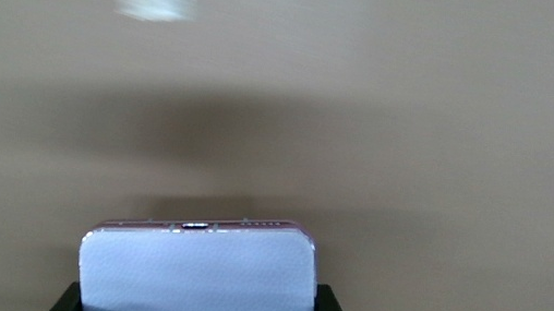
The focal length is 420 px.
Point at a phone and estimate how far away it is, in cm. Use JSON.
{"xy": [197, 307], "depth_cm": 12.9}
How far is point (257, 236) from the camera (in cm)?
12.8
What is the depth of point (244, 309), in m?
0.13
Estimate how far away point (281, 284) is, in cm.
12.8
